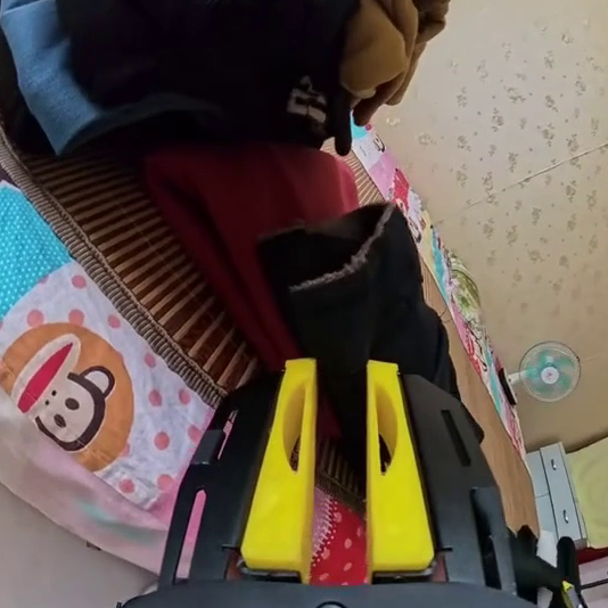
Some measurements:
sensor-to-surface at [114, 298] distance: 18.7 centimeters
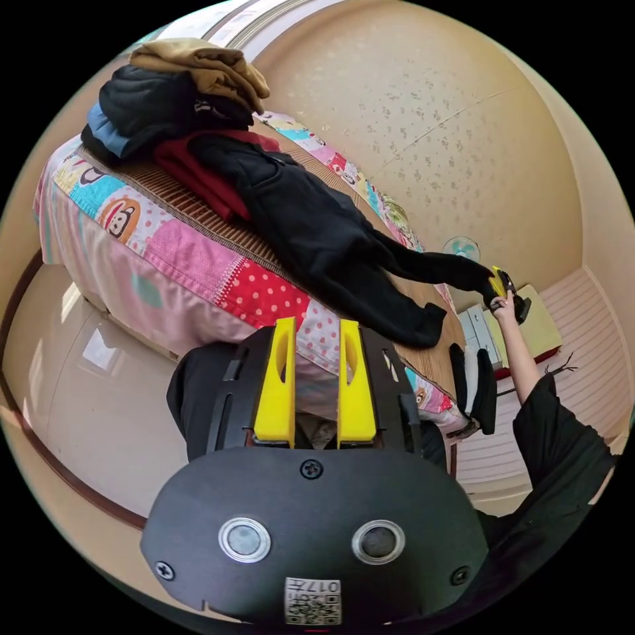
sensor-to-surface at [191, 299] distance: 22.8 centimeters
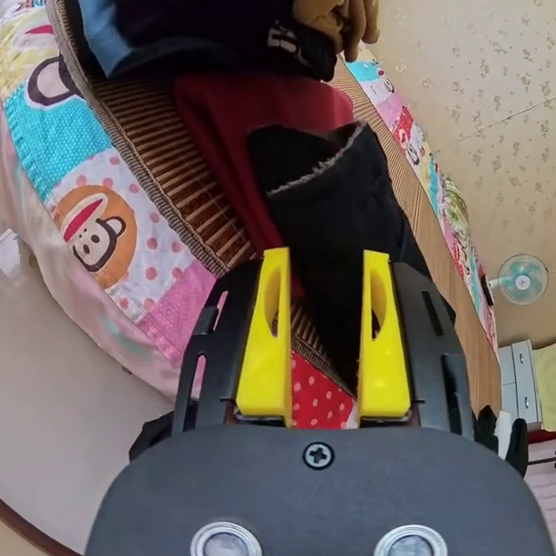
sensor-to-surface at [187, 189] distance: 24.7 centimeters
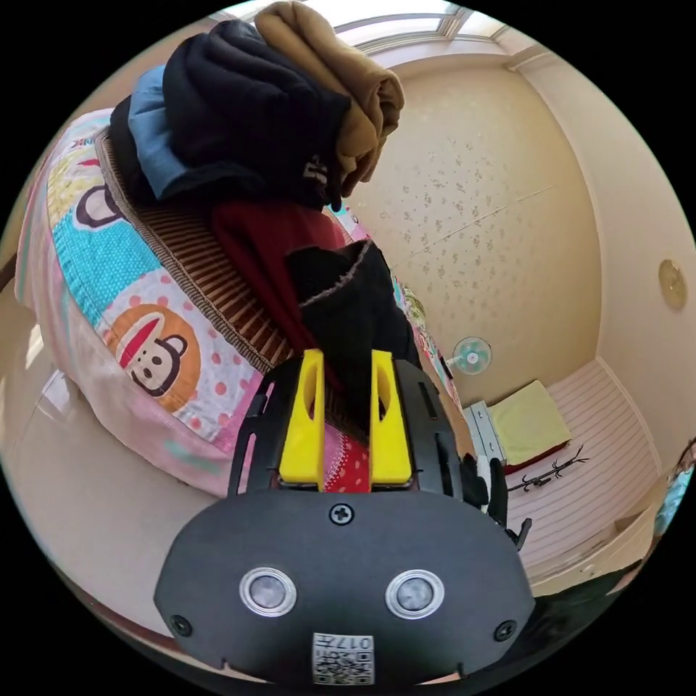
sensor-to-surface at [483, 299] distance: 190.2 centimeters
